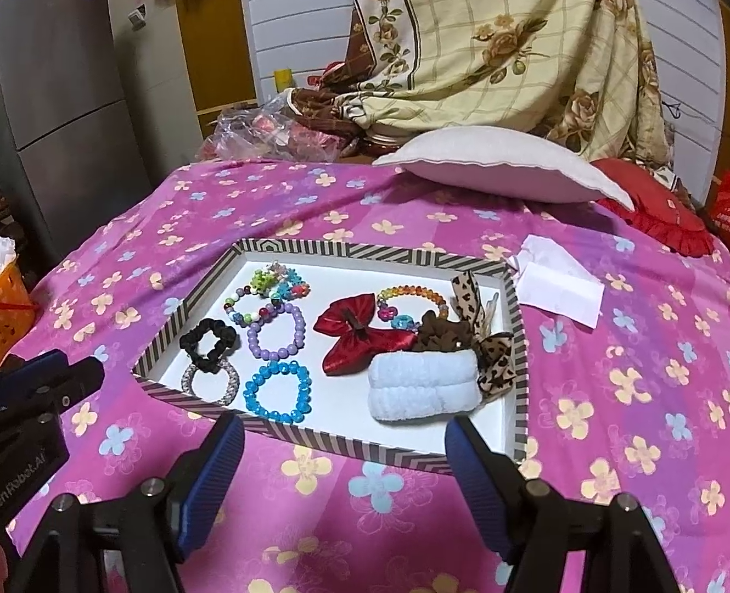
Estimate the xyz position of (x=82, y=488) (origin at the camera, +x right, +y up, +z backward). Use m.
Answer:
(-0.258, -0.169, -0.185)

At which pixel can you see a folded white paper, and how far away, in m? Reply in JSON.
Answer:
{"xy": [557, 279], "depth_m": 0.353}

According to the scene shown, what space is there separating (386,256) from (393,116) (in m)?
0.59

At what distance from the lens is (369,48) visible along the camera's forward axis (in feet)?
2.65

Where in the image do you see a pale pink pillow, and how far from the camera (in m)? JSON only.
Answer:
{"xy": [500, 169], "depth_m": 0.459}

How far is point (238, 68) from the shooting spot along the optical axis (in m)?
1.05

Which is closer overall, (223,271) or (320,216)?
(223,271)

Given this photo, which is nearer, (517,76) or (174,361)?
(174,361)

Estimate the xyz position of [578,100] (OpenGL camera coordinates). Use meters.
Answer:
(0.582, 0.545, -0.660)

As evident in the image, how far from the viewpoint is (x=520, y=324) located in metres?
0.28

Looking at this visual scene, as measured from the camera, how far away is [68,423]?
0.779 feet

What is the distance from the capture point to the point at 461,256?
35.8cm

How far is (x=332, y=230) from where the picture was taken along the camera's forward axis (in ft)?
1.60

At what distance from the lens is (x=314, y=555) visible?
0.17 meters

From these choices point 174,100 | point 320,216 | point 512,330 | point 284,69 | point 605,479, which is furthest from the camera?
point 174,100

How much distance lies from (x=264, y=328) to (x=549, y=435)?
28.8 cm

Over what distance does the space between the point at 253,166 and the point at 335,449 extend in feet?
2.52

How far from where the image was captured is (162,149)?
1422 mm

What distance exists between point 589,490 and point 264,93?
56.87 inches
